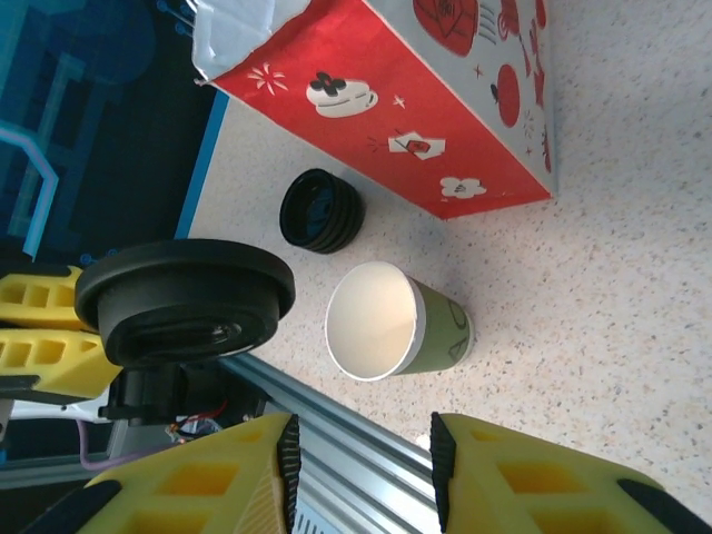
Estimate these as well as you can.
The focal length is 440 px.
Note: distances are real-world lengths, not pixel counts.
Q: Please give distance of the spot at pixel (183,37) from the spot at pixel (265,349).
A: 0.617 m
Q: I'm trying to tell which is farther from the camera, the spot at pixel (70,109) or the spot at pixel (265,349).
A: The spot at pixel (70,109)
Q: I need to know which of the spot at pixel (183,37) and the spot at pixel (506,371) is farther from the camera.
A: The spot at pixel (183,37)
